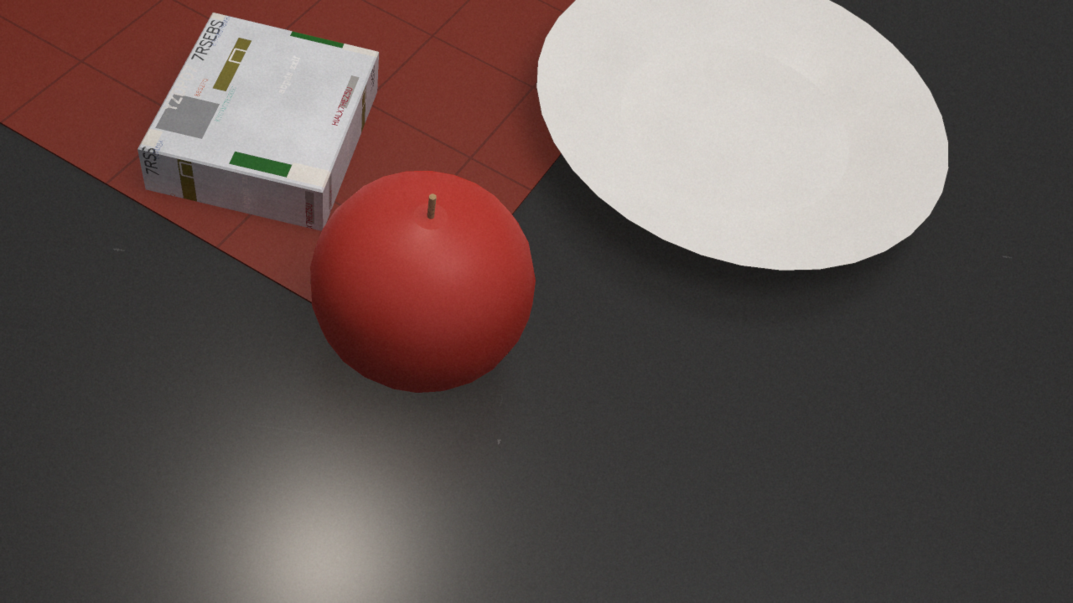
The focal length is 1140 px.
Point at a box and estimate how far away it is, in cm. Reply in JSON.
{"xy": [261, 121], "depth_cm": 46.6}
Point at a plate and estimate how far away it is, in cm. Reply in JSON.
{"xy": [745, 126], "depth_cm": 53.8}
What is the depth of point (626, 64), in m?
0.548
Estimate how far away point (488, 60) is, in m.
0.544
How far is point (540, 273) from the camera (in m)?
0.476
